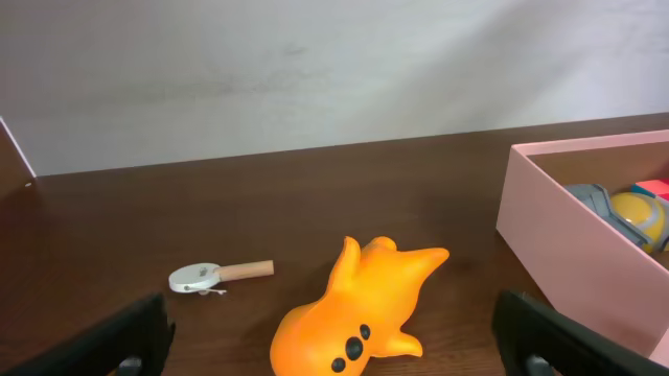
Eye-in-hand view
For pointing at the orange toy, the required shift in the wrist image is down.
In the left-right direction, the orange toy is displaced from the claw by 0.2 centimetres to the right.
